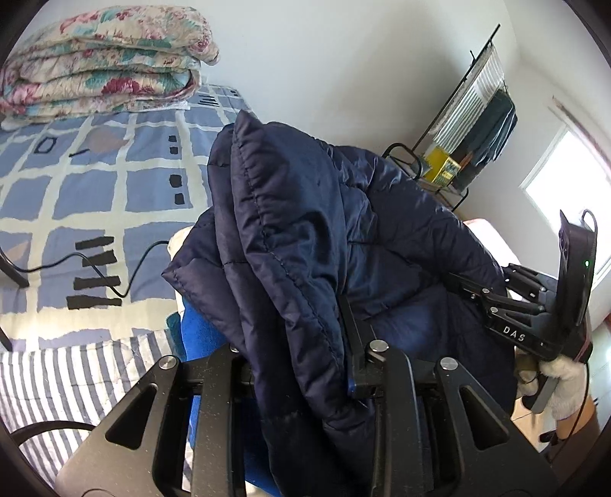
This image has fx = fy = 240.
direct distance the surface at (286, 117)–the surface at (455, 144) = 133.0cm
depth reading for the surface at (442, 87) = 131.7cm
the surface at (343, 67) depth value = 101.7cm
